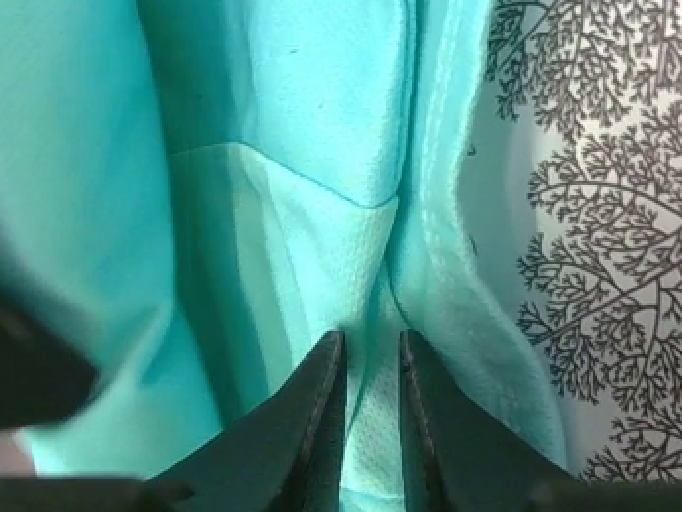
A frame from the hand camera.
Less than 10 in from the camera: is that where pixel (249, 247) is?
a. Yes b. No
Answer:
a. Yes
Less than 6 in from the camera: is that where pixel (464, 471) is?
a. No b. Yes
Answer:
b. Yes
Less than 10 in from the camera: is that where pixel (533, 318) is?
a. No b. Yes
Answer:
b. Yes
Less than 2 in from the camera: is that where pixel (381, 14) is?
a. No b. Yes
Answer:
a. No
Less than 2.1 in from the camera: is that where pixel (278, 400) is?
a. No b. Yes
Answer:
a. No
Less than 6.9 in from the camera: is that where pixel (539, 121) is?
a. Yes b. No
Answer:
a. Yes
